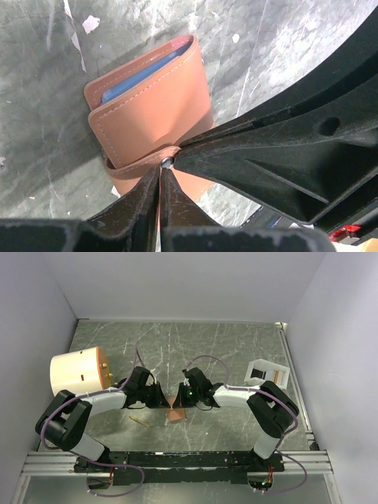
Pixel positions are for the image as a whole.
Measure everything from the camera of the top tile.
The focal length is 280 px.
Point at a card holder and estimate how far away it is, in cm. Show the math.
Location: (151, 113)
Opposite edges: (129, 61), (175, 151)
Apparent size = sqrt((175 - 129)**2 + (151 - 61)**2) = 101 px
Real size ~ 5.4 cm
Depth = focal length * real size / apparent size = 280 * 5.4 / 101 = 15.0 cm
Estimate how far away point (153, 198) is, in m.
0.104
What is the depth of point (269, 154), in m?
0.136
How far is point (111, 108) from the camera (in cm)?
13.2
